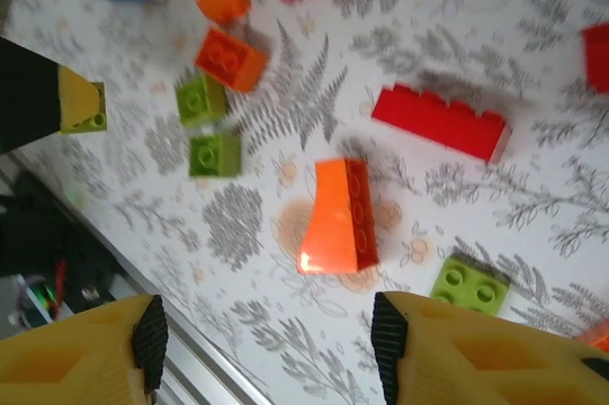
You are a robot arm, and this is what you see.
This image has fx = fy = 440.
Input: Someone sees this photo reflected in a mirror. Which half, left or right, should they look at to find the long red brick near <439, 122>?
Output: left
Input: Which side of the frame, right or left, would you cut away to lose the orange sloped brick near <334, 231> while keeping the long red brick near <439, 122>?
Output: left
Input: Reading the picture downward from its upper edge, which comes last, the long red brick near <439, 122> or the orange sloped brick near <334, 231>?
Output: the orange sloped brick
